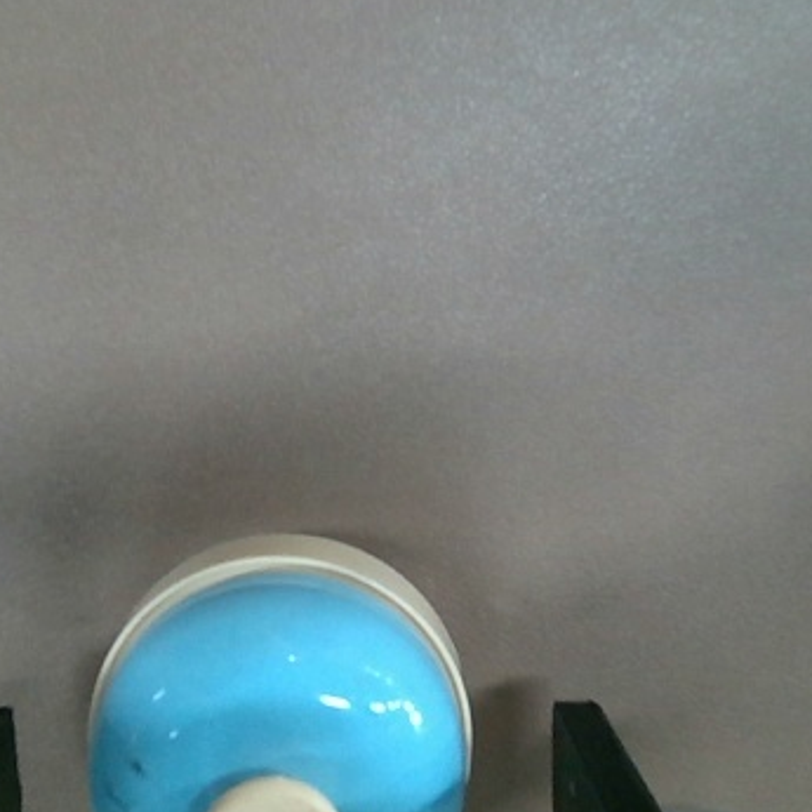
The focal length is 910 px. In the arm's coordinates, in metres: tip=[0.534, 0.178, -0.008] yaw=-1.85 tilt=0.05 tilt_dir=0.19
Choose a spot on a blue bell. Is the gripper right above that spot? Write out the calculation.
Blue bell: pixel (281, 742)
Where the gripper would land: (284, 721)
Offset right in the image ≈ 0.003 m
Offset up in the image ≈ 0.018 m (measured parallel to the ground, though from here the point appears below the landing spot)
Image right, in the arm's axes = (cos(yaw), sin(yaw)) = (cos(-1.85), sin(-1.85)) = (-0.276, -0.961)
Image up, in the arm's axes = (-sin(yaw), cos(yaw)) = (0.961, -0.276)
Move = offset right · image right + offset up · image up = 0.003 · (-0.276, -0.961) + 0.018 · (0.961, -0.276) = (0.016, -0.008) m
Goal = tip + move = (0.534, 0.178) + (0.016, -0.008) = (0.550, 0.170) m
Length of the move = √(0.016² + (-0.008)²) = 0.018 m
Lined up (within 0.02 m)? 0.018 < 0.02, so yes
